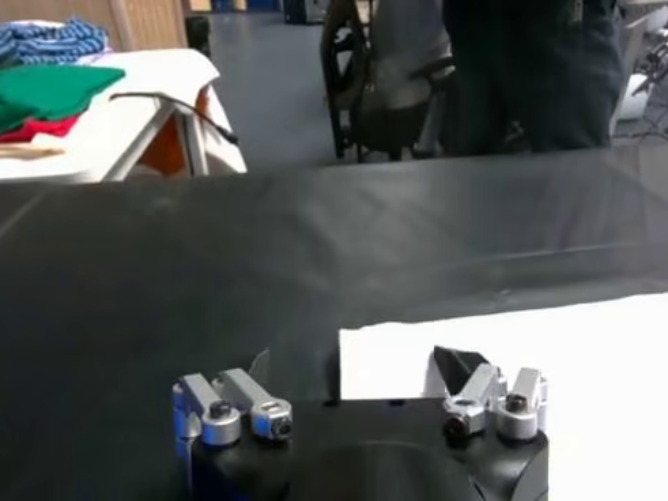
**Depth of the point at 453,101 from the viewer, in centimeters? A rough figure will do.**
127 centimeters

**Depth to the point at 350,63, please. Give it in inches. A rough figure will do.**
61 inches

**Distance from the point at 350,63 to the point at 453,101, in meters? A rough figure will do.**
0.45 meters

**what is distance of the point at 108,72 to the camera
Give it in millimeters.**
674 millimeters

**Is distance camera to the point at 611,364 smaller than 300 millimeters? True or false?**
true

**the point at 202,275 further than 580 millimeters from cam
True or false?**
false

